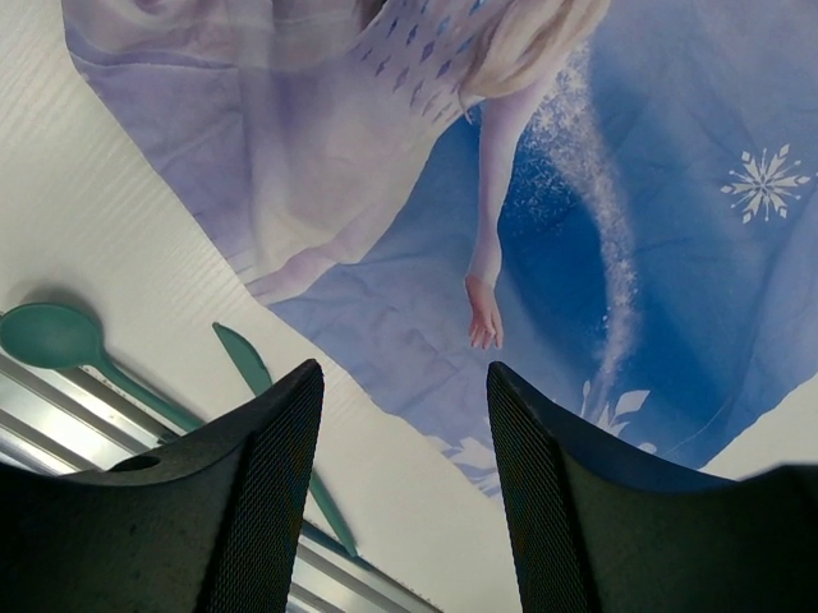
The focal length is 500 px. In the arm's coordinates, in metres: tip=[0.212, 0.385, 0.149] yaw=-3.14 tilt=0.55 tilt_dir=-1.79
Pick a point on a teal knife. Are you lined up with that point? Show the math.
Teal knife: pixel (248, 363)
Going straight down, the gripper lands at: (375, 263)
Gap right in the image ≈ -0.073 m
Gap up in the image ≈ -0.061 m
Image right, in the arm's axes = (cos(yaw), sin(yaw)) = (cos(-3.14), sin(-3.14)) = (-1.000, -0.002)
Image up, in the arm's axes = (-sin(yaw), cos(yaw)) = (0.002, -1.000)
Move = gap right · image right + gap up · image up = -0.073 · (-1.000, -0.002) + (-0.061) · (0.002, -1.000) = (0.073, 0.061) m
Target = tip + move = (0.212, 0.385) + (0.073, 0.061) = (0.285, 0.446) m
Distance to move = √(0.073² + 0.061²) = 0.095 m
Lined up (within 0.02 m)? 0.095 ≥ 0.02, so no
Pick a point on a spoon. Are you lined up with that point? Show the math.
Spoon: pixel (46, 335)
Going straight down, the gripper lands at: (375, 263)
Gap right in the image ≈ -0.168 m
Gap up in the image ≈ -0.033 m
Image right, in the arm's axes = (cos(yaw), sin(yaw)) = (cos(-3.14), sin(-3.14)) = (-1.000, -0.002)
Image up, in the arm's axes = (-sin(yaw), cos(yaw)) = (0.002, -1.000)
Move = gap right · image right + gap up · image up = -0.168 · (-1.000, -0.002) + (-0.033) · (0.002, -1.000) = (0.168, 0.033) m
Target = tip + move = (0.212, 0.385) + (0.168, 0.033) = (0.380, 0.418) m
Distance to move = √(0.168² + 0.033²) = 0.171 m
Lined up (within 0.02 m)? 0.171 ≥ 0.02, so no
